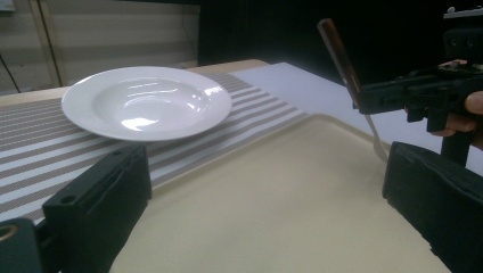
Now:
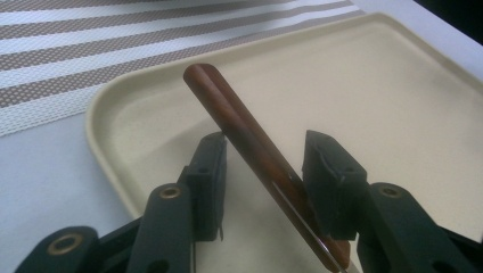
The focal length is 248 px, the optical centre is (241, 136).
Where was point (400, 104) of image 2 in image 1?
[329, 184]
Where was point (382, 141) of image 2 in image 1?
[308, 219]
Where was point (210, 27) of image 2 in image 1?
[178, 157]
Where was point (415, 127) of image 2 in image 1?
[341, 202]
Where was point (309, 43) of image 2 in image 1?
[253, 152]
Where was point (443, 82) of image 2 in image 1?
[376, 157]
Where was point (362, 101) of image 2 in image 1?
[294, 189]
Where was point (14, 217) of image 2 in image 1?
out of view
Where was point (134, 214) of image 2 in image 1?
out of view
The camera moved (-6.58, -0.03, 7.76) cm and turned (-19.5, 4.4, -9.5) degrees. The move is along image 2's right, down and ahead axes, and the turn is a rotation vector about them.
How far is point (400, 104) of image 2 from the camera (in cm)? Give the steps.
Same point in image 1: (329, 184)
Lens distortion: small
Corrected for the turn = (329, 184) rotated by (19.5, -4.4, 9.5) degrees = (305, 111)
Disparity in x = 305 - 400 = -95 px
Pixels from centre = 305 - 241 = 64 px
Depth = (focal length * move right - pixels from centre * move ahead) / disparity = (248 * (-6.58) - 64 * 7.76) / (-95) = (-1631.84 - 496.64) / (-95) = -2128.48 / (-95) = 22.4 cm
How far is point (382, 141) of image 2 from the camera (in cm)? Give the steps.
Same point in image 1: (308, 219)
Lens distortion: small
Corrected for the turn = (308, 219) rotated by (19.5, -4.4, 9.5) degrees = (278, 139)
Disparity in x = 278 - 382 = -104 px
Pixels from centre = 278 - 241 = 37 px
Depth = (focal length * move right - pixels from centre * move ahead) / disparity = (248 * (-6.58) - 37 * 7.76) / (-104) = (-1631.84 - 287.12) / (-104) = -1918.96 / (-104) = 18.5 cm
